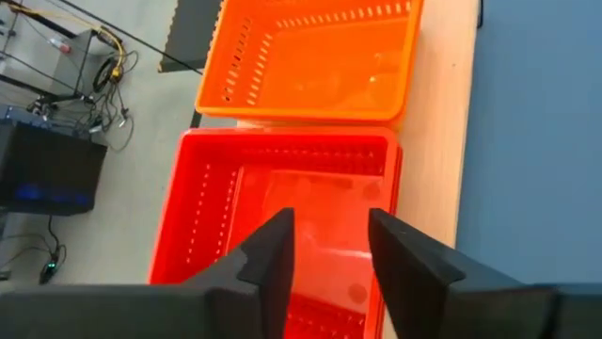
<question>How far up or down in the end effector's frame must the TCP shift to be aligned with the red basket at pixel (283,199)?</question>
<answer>1.6in down</answer>
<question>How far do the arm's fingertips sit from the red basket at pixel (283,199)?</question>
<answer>4.8in</answer>
